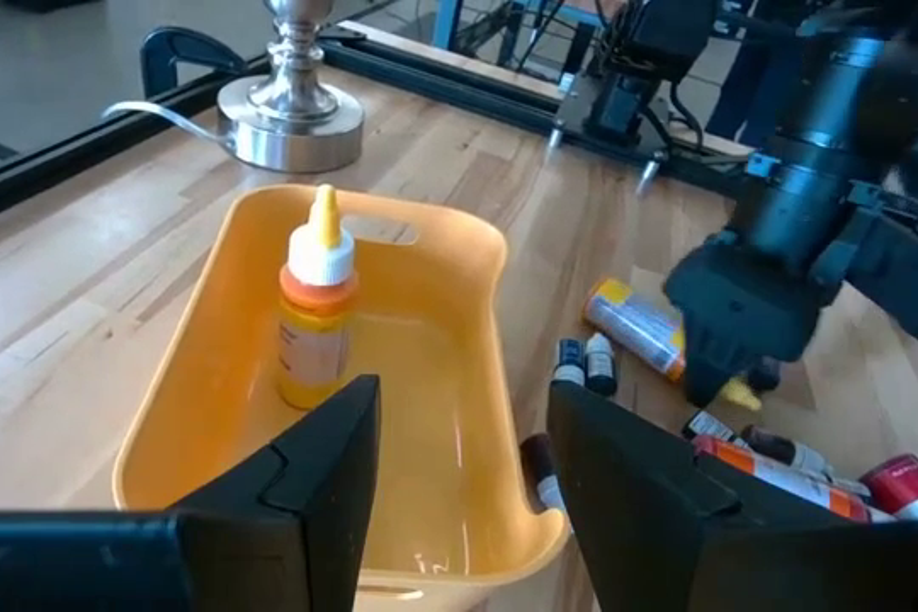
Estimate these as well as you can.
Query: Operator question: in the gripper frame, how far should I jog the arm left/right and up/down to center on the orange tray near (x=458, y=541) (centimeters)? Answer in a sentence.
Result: The alignment correction needed for the orange tray near (x=458, y=541) in the gripper frame is 0.4 cm right and 12.7 cm down.
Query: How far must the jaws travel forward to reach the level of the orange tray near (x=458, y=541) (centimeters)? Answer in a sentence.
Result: The forward distance from the fingertips along the tool axis to the orange tray near (x=458, y=541) is 10.1 cm.
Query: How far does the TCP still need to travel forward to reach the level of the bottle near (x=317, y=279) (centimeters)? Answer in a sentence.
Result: Depth-wise, along the approach, the bottle near (x=317, y=279) lies in front of the fingers by 12.5 cm.
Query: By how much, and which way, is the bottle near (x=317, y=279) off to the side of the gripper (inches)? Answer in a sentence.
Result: To be in line with the bottle near (x=317, y=279), the fingertips should slide 2.2 in left.
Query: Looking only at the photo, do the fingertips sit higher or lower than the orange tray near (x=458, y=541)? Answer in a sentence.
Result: In the photo, the fingertips appear higher than the orange tray near (x=458, y=541).
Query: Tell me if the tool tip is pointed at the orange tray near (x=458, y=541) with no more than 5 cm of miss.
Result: Nope.
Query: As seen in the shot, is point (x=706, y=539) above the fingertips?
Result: Nope.
